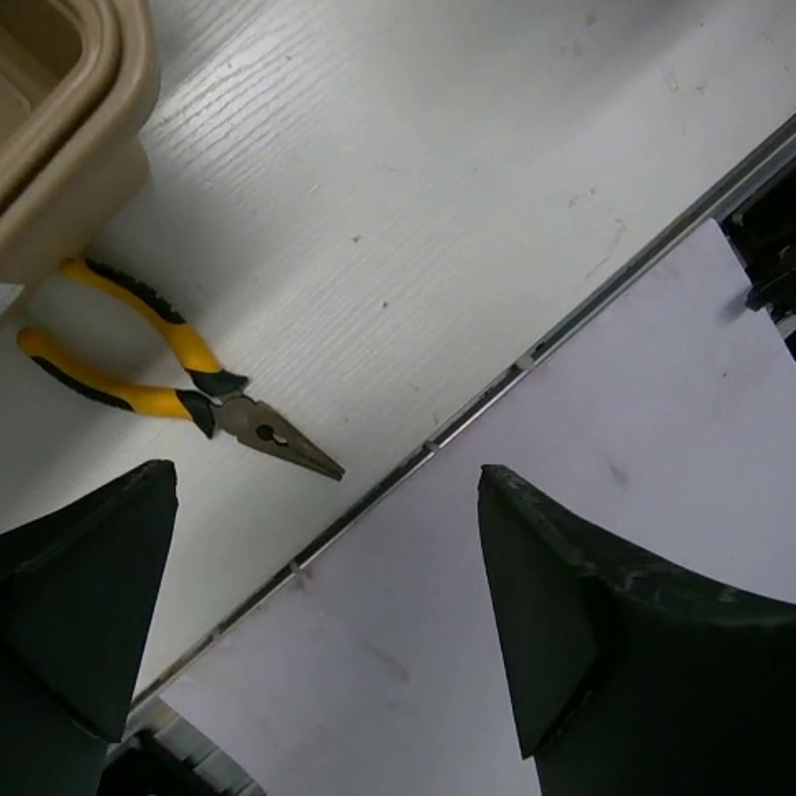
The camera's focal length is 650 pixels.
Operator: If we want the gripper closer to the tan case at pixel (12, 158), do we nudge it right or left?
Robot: left
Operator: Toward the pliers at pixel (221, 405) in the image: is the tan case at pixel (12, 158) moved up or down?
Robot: down
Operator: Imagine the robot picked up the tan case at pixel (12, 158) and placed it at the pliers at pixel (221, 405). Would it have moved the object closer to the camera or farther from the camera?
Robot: farther
